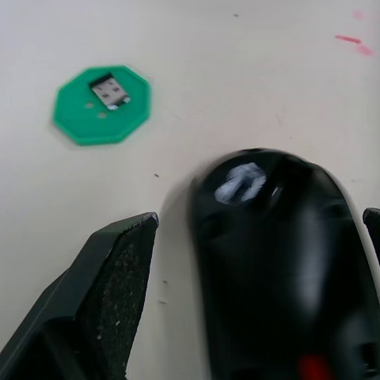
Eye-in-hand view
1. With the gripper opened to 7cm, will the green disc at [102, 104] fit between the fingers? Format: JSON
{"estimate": true}
